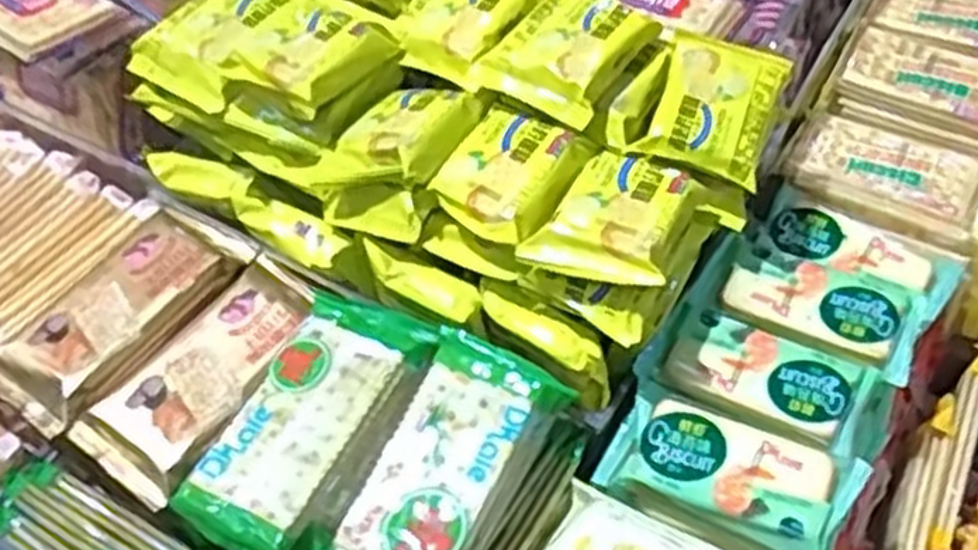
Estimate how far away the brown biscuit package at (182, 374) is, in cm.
50.8
